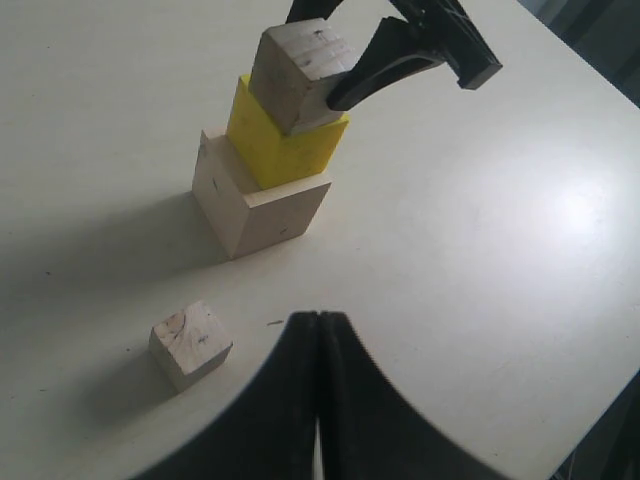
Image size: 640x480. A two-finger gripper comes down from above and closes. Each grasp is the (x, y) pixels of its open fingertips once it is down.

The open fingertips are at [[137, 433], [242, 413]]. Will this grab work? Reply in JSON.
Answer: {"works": false, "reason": "misses"}

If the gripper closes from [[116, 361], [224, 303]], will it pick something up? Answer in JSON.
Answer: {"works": true}

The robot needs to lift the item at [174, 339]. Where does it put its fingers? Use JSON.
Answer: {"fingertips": [[143, 391], [228, 317]]}

